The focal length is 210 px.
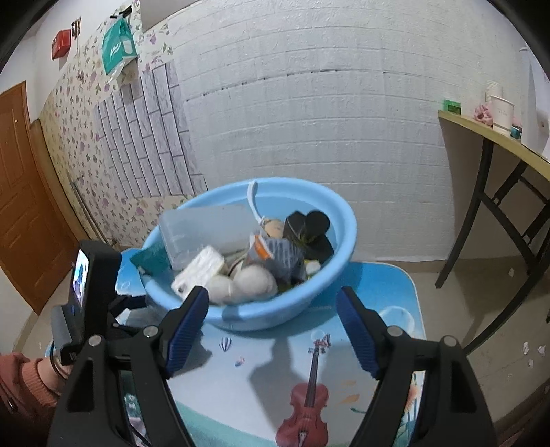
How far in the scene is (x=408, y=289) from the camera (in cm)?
22.5

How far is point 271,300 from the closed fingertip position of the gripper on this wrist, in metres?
0.016

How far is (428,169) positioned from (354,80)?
0.391m

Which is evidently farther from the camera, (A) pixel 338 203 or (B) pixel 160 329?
(A) pixel 338 203

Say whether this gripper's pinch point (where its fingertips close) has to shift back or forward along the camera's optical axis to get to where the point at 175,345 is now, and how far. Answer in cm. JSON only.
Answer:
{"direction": "back", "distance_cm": 6.1}

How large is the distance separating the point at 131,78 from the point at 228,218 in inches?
35.69

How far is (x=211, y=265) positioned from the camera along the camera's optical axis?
0.158m

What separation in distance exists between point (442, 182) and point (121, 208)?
165.7 cm

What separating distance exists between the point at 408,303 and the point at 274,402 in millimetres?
190

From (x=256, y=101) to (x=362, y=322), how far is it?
0.693m

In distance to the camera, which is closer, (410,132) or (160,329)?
(160,329)

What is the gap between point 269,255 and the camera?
0.125 m

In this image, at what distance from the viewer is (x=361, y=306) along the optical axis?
89 mm

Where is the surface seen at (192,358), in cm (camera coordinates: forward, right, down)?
(19.6, -9.2, 14.4)

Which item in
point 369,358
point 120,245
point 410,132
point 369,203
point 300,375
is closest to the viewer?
point 369,358

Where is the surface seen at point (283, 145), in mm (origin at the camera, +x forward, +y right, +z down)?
(667, 34, -289)

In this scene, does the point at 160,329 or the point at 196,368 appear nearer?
the point at 160,329

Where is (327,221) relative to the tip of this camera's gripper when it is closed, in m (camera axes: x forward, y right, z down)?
(0.048, 0.045, -0.045)

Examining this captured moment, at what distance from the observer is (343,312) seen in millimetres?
101

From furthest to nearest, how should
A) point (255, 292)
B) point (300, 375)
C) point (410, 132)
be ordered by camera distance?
point (410, 132)
point (300, 375)
point (255, 292)

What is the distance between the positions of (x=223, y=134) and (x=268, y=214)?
0.503 meters

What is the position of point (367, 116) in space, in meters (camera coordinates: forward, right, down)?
(0.536, 0.292, -0.356)

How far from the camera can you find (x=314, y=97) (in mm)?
543

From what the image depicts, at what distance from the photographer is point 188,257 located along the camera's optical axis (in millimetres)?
182

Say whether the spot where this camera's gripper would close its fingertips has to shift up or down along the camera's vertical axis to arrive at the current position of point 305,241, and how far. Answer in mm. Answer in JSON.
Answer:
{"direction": "up", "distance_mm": 27}

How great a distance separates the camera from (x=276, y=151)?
685 millimetres

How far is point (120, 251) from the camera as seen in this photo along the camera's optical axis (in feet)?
4.413
